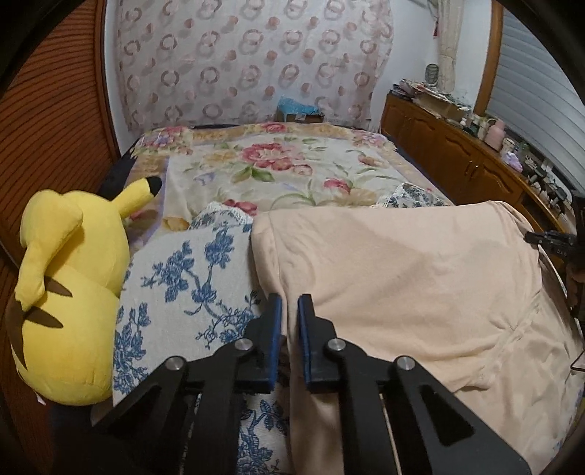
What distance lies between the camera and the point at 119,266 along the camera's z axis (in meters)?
0.319

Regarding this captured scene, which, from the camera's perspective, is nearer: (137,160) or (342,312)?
(342,312)

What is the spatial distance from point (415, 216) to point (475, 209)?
0.478 feet

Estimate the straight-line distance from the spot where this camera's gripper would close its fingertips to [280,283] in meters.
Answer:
0.012

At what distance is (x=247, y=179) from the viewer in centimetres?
73.7

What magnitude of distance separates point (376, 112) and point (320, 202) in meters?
1.741

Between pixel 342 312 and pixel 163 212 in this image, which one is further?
pixel 163 212

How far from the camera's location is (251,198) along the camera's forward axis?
2.152 ft

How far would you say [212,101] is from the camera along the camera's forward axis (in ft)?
4.752

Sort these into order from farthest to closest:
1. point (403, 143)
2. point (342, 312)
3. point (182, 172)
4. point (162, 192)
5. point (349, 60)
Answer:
point (403, 143)
point (349, 60)
point (182, 172)
point (162, 192)
point (342, 312)

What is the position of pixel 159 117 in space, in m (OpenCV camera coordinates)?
(-1.067, -1.025, 1.397)

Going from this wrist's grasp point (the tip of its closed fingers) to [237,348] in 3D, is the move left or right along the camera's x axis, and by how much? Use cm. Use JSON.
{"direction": "left", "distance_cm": 1.9}

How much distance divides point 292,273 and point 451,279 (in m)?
0.144

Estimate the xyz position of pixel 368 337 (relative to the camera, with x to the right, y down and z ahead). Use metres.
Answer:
(0.049, 0.060, 0.127)

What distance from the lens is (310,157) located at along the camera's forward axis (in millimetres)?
905

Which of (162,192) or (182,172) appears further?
(182,172)

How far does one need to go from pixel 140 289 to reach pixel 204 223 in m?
0.391

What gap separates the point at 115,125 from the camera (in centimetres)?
128.2

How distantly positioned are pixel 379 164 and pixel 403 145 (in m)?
1.064

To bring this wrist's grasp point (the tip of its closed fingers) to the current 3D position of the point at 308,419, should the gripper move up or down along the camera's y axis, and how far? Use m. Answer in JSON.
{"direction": "down", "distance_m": 0.050}

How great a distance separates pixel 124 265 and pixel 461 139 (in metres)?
1.785

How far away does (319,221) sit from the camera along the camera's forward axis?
0.637 feet

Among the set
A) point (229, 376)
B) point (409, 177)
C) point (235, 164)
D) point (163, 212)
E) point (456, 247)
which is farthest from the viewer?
point (409, 177)

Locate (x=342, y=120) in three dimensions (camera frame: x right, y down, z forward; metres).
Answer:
(0.459, -1.094, 1.761)

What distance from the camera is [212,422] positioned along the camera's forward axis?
0.042 metres

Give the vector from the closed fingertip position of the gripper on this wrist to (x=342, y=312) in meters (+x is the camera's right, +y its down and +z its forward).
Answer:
(0.033, 0.010, 0.005)

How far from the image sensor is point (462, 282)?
159 millimetres
